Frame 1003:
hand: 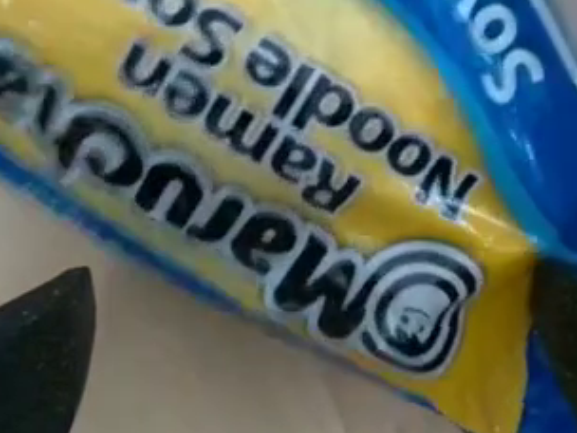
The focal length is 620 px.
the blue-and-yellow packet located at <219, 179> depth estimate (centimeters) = 8.6
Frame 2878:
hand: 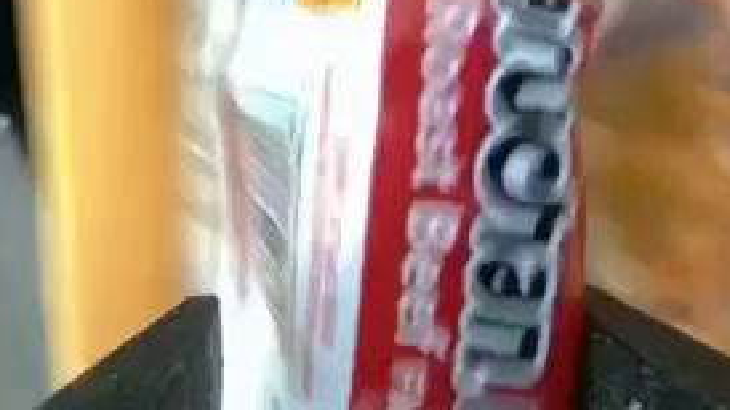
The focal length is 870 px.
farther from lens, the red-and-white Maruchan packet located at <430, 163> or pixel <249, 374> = pixel <249, 374>
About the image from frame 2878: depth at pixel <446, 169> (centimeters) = 9.0
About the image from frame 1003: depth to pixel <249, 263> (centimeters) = 9.0
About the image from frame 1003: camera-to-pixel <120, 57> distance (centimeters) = 8.1
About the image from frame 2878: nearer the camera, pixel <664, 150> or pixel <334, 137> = pixel <334, 137>
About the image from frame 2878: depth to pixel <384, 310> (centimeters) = 9.3
